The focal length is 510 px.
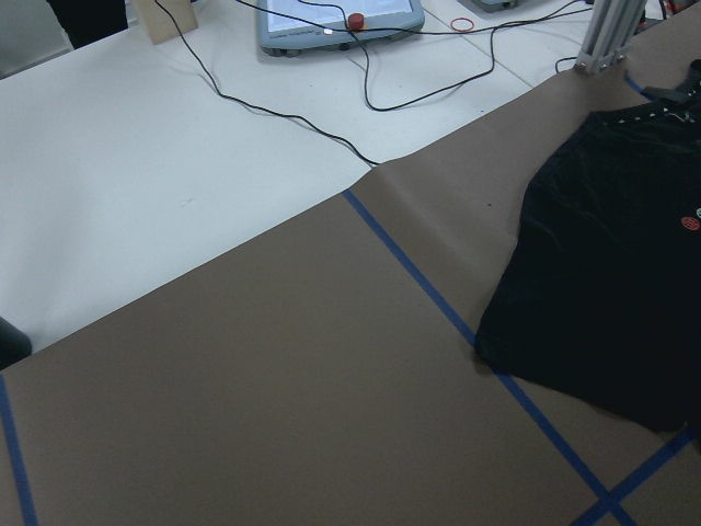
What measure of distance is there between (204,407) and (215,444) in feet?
0.121

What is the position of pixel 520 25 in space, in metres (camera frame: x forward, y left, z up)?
(0.921, -0.307, 0.435)

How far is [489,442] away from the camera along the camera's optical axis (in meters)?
0.435

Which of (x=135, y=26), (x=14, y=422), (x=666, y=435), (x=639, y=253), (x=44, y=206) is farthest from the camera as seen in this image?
(x=135, y=26)

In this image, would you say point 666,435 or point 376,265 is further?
point 376,265

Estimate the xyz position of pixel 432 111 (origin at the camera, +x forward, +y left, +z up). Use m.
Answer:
(0.819, -0.130, 0.249)

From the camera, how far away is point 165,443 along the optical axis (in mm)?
455

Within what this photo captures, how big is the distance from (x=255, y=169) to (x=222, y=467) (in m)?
0.463

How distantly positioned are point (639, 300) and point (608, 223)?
9.6 cm

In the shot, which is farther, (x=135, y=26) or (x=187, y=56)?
(x=135, y=26)

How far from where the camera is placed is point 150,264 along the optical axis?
2.257 ft

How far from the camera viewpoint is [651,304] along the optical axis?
1.587ft

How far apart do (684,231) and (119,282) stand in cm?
67.4

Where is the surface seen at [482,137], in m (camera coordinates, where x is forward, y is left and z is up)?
(0.630, -0.162, 0.159)

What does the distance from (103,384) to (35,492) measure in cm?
10.3

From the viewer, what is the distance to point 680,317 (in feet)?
1.572

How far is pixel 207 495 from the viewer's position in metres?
0.428

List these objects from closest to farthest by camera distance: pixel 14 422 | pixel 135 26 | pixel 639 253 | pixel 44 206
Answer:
pixel 14 422 → pixel 639 253 → pixel 44 206 → pixel 135 26

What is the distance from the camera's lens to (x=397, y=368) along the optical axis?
0.477 metres

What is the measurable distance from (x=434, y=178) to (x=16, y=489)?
1.689ft

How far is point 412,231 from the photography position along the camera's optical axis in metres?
0.560

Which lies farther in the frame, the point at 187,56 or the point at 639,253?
the point at 187,56

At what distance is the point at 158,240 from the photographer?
71.0cm
